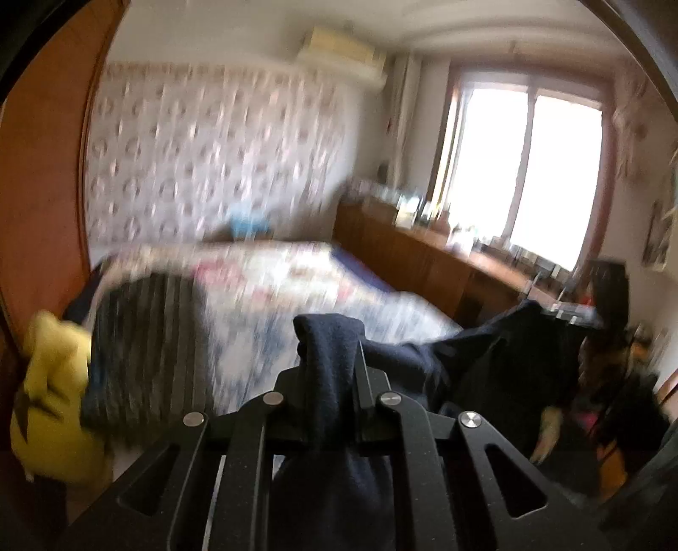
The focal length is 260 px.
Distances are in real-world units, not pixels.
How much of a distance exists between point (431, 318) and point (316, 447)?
0.577 meters

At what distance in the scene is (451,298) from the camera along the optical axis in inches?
60.52

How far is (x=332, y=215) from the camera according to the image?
2.366m

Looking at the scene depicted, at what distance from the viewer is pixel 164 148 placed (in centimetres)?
141.0

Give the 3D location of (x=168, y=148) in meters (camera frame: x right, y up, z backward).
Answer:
(-1.170, 0.991, -1.426)

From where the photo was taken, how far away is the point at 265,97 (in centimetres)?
158.7

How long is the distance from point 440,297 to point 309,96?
72.56 inches

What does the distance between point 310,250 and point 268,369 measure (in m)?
1.324

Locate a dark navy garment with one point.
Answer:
[487, 365]

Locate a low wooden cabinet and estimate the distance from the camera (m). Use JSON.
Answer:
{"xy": [424, 263], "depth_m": 1.681}

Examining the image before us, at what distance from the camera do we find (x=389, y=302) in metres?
0.622

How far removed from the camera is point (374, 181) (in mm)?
2385

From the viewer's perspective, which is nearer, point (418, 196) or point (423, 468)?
point (423, 468)

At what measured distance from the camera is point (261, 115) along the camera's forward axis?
64.93 inches

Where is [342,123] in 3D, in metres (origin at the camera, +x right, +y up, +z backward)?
(0.094, 1.427, -1.979)

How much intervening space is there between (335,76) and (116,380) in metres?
2.440

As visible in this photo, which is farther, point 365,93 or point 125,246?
point 365,93

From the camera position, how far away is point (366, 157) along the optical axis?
2.256 m
